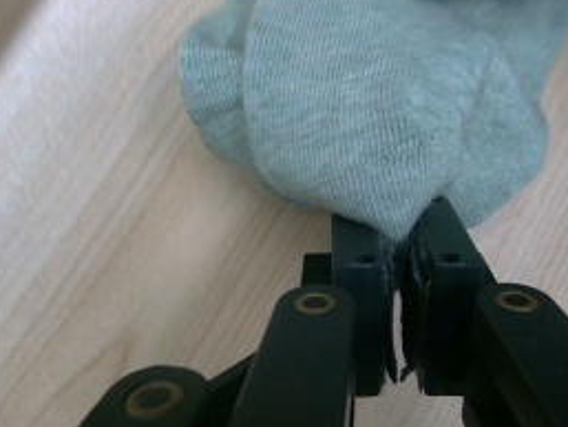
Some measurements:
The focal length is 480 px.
How far into the scene is the sock located at (370, 91), counting from the camera (centimeters)? No need to be exact. Number only. 8
How far away from the viewer does the point at (14, 16) sit (centimeters)? No need to be exact. Number only. 11
Relative to the camera, is the point at (23, 319) farther off than the point at (359, 189)? (Y/N) Y
